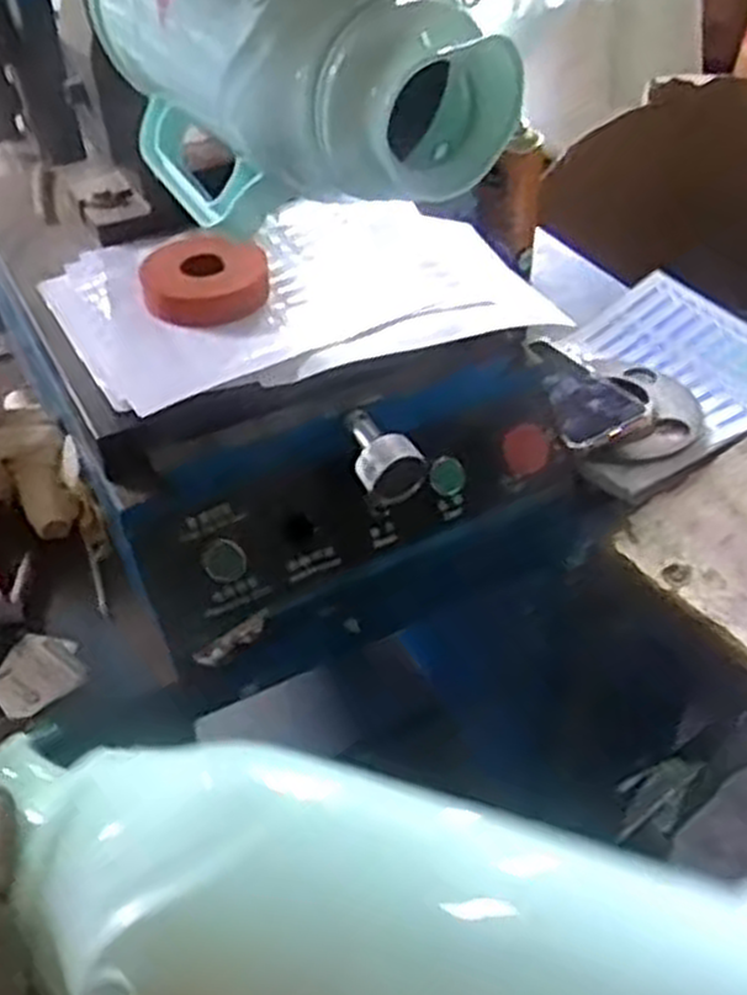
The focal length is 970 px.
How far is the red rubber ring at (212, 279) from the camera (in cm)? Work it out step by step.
Opposite edges: (138, 279), (270, 279)
Physical size ≈ 10.3 cm
Size in the image = 270 − 138 = 132 px
Distance from the camera = focal length × physical size / size in the image = 970 × 10.3 / 132 = 75.7 cm
